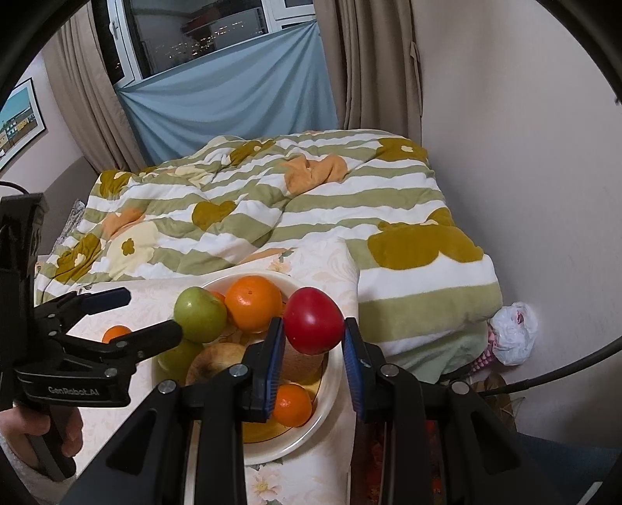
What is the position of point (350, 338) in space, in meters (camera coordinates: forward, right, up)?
(0.101, 0.017, -0.032)

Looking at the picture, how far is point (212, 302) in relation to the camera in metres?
0.197

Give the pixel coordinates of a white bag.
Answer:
(512,333)

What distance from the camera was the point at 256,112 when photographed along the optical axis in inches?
45.96

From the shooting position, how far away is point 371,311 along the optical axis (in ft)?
1.279

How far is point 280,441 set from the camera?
0.160 m

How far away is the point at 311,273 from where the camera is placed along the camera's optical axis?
0.283 m

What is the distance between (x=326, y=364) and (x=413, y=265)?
265 mm

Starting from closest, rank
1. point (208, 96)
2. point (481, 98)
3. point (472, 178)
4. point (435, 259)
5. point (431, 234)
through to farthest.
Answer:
1. point (435, 259)
2. point (431, 234)
3. point (481, 98)
4. point (472, 178)
5. point (208, 96)

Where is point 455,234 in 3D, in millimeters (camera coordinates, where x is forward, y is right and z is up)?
(390, 272, 60)

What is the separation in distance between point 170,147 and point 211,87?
51.4cm

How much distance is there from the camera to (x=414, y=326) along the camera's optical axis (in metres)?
0.366

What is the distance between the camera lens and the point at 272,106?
1145 mm

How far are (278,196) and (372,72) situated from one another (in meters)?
0.857

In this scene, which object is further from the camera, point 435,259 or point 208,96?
point 208,96

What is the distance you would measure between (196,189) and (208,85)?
31.59 inches

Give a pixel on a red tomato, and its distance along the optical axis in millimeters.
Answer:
(313, 320), 105 millimeters

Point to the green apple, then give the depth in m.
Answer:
(200, 312), 0.187 m

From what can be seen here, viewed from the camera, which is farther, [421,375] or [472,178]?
[472,178]

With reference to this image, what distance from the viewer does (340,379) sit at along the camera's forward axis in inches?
6.92
